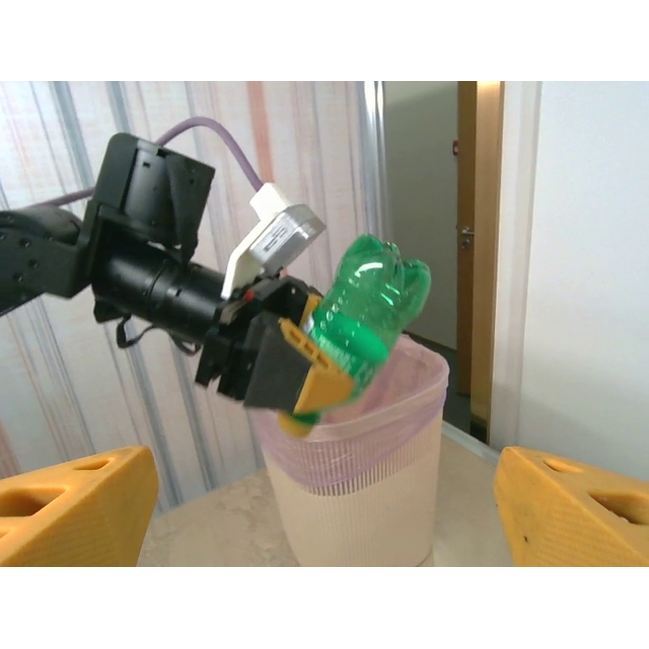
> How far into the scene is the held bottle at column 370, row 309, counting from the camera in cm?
around 24.6cm
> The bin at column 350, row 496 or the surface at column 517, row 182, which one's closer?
the bin at column 350, row 496
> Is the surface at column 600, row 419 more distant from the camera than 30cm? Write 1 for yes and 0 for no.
1
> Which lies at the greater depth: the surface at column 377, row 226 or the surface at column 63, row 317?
the surface at column 377, row 226
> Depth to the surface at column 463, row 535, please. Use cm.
around 61.6cm
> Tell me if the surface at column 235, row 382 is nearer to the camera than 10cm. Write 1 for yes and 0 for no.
0
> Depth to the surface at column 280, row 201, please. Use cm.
around 25.3cm
